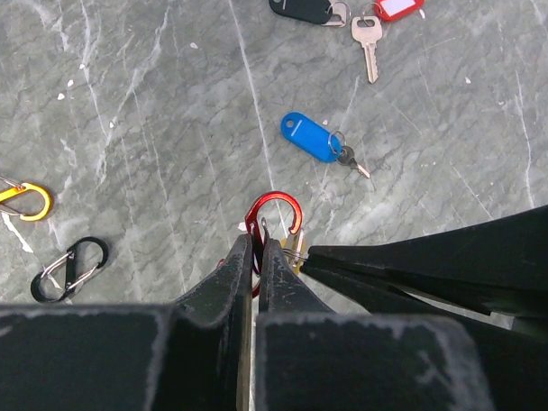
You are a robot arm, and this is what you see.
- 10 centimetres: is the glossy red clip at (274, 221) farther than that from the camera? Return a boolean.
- True
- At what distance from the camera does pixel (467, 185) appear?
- Approx. 28.5 centimetres.
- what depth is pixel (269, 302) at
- Approx. 8.1 centimetres.
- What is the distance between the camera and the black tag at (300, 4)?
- Approx. 26.1 centimetres.
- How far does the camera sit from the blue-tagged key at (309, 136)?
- Approx. 25.5 centimetres.
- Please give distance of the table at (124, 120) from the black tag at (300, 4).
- Approx. 15.3 centimetres.
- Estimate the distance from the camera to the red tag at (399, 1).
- Approx. 27.7 centimetres.
